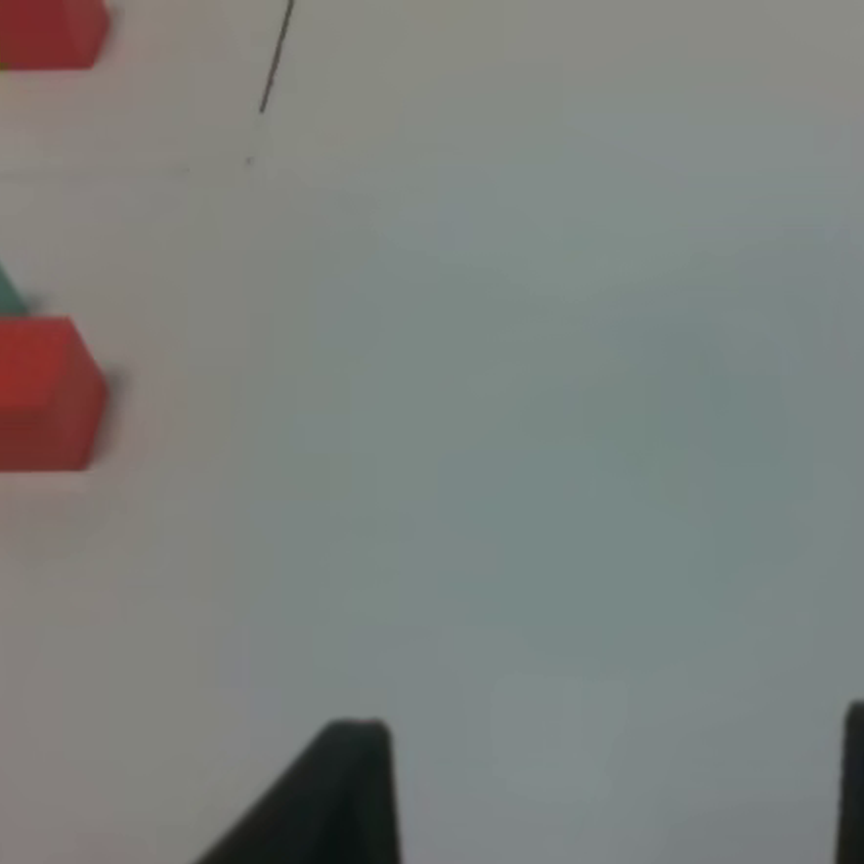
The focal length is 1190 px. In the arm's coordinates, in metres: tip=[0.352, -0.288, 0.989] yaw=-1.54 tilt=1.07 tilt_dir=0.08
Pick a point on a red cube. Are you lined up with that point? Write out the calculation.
Red cube: at (18, 391)
Where the gripper would land if lowered straight down: below the image
Offset right in the image ≈ -0.194 m
Offset up in the image ≈ 0.224 m
Image right, in the arm's axes = (cos(yaw), sin(yaw)) = (cos(-1.54), sin(-1.54)) = (0.031, -1.000)
Image up, in the arm's axes = (-sin(yaw), cos(yaw)) = (1.000, 0.031)
Move = offset right · image right + offset up · image up = -0.194 · (0.031, -1.000) + 0.224 · (1.000, 0.031) = (0.218, 0.201) m
New position = tip + move = (0.352, -0.288) + (0.218, 0.201) = (0.570, -0.087) m
Distance to move = √(0.218² + 0.201²) = 0.297 m
Lined up (within 0.02 m)? 0.297 ≥ 0.02, so no
